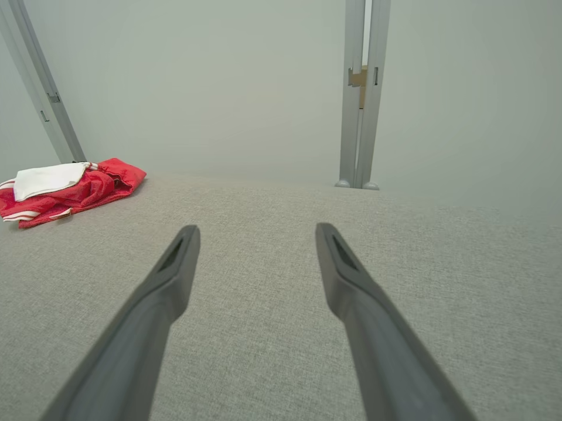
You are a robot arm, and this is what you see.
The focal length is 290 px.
Is it the spot at pixel (149, 82) or the spot at pixel (387, 76) that's farther from the camera? the spot at pixel (149, 82)
distance from camera to the spot at pixel (252, 203)? 421 mm
Give me the depth of the spot at pixel (256, 52). 668 mm
Quick one: depth of the spot at pixel (293, 245)? 327 mm
The spot at pixel (547, 243) — depth? 320 mm
Measure how far the spot at pixel (387, 76) and the spot at pixel (149, 82) are from each other. 627 mm
